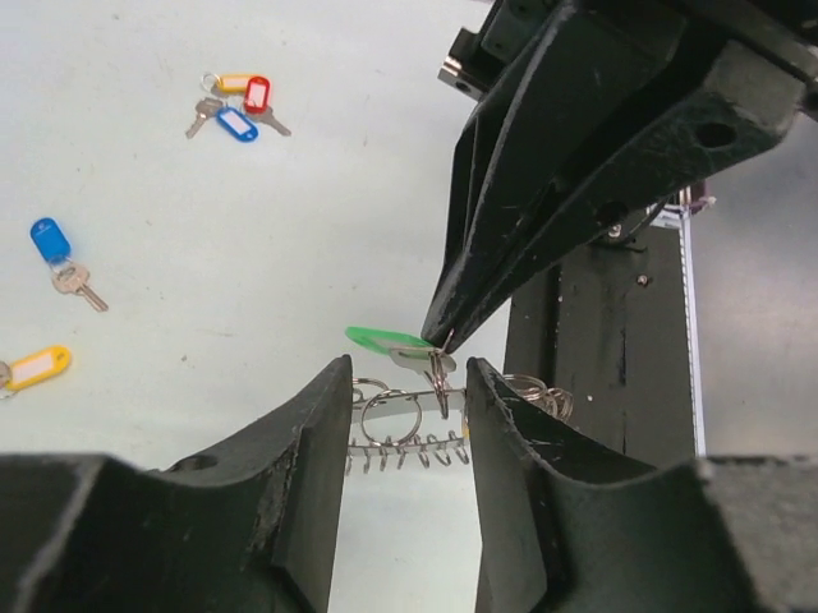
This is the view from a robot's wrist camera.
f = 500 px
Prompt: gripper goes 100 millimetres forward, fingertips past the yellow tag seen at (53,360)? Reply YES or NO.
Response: NO.

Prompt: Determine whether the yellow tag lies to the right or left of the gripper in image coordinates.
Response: Left.

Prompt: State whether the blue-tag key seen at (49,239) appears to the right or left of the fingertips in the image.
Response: Left.

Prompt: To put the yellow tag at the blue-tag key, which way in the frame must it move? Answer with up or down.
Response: Up.

